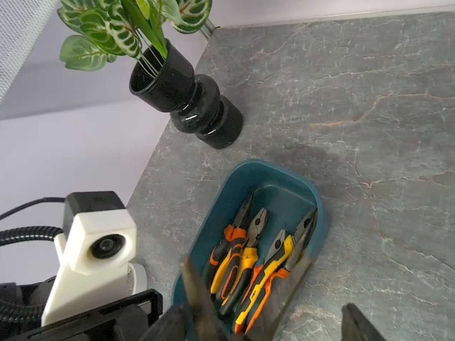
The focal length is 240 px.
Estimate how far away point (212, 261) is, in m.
0.362
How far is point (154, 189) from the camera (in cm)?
56.6
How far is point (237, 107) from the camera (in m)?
0.501
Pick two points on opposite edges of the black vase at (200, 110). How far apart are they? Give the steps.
Actual size ~ 17.3 cm
Edges: (158, 73), (234, 140)
Apparent size = sqrt((234 - 158)**2 + (140 - 73)**2) = 101 px
